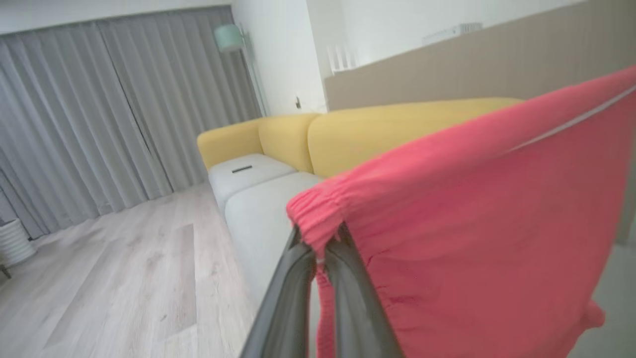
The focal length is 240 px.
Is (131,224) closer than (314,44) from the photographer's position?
No

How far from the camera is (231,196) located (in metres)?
1.428

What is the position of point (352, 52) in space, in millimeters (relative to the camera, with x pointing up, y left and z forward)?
(997, -247, 1751)

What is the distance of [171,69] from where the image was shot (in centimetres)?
290.6

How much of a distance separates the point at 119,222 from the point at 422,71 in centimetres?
303.5

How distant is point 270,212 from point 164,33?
120.94 inches

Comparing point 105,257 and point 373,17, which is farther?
point 105,257

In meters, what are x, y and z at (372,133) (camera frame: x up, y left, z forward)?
(0.231, -0.220, 0.983)

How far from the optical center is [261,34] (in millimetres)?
2442

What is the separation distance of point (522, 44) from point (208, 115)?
3.303 meters

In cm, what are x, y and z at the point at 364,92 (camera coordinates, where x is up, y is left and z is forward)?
(56.4, -26.9, 140.2)

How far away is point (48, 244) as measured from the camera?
2303mm

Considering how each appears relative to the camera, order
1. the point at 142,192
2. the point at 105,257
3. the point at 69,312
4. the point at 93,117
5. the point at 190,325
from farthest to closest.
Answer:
the point at 142,192 → the point at 93,117 → the point at 105,257 → the point at 69,312 → the point at 190,325

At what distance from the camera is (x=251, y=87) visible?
3.382m

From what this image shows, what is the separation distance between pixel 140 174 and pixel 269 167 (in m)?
2.174

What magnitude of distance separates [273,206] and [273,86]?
78.75 inches

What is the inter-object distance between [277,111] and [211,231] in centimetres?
161.5

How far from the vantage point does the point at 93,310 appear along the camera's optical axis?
1.229 meters

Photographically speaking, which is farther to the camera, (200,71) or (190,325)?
(200,71)

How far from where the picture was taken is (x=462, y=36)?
83.6cm

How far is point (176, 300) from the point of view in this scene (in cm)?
118.8

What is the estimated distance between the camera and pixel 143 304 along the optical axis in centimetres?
120.6

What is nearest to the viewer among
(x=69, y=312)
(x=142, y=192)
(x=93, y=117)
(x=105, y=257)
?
(x=69, y=312)
